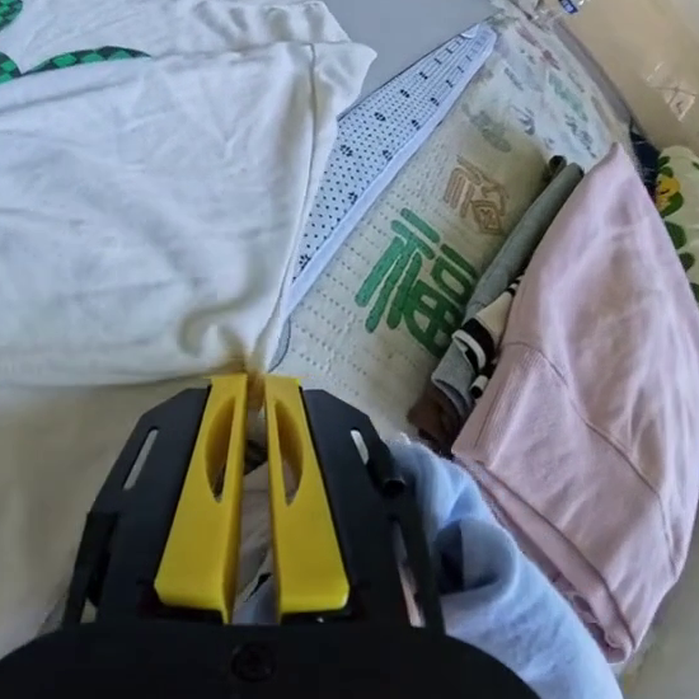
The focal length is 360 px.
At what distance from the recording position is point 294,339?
231mm

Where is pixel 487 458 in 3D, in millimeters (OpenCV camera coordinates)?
(90, 66, 218)

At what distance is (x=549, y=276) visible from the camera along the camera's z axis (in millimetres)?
274

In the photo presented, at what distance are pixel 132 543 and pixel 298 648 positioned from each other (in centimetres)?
3.9

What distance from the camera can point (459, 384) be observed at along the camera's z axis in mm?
243

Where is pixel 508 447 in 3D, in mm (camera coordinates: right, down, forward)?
(108, 61, 226)

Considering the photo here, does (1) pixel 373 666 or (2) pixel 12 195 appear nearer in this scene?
(1) pixel 373 666

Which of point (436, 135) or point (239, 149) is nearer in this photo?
point (239, 149)

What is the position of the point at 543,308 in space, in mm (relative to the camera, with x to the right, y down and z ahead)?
(145, -33, 254)

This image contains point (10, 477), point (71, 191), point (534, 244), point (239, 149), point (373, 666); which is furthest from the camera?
point (534, 244)

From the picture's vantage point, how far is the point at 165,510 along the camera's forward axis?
6.4 centimetres

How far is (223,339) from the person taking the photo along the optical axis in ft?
0.577

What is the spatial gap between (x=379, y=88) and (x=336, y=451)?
37.5 centimetres

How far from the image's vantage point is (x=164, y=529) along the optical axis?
0.060m

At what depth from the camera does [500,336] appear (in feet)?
0.831

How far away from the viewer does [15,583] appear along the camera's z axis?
0.334 feet

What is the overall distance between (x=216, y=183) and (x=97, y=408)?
148mm

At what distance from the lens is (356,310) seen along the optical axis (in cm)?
25.8

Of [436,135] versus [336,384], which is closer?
[336,384]

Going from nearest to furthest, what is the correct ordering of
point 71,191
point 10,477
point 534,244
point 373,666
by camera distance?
point 373,666
point 10,477
point 71,191
point 534,244

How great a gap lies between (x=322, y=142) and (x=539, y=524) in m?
0.316

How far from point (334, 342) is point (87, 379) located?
15.6cm

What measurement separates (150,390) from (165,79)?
0.218 metres
